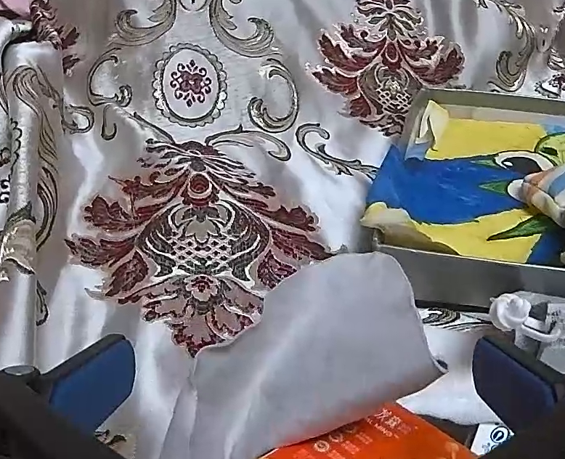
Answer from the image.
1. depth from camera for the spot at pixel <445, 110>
Approx. 47.2 cm
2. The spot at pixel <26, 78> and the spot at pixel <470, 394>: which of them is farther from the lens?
The spot at pixel <26, 78>
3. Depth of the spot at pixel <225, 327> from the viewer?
Approx. 26.2 cm
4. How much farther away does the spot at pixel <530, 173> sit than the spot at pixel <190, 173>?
Approx. 6.0 cm
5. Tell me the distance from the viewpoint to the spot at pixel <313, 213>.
Approx. 35.3 cm
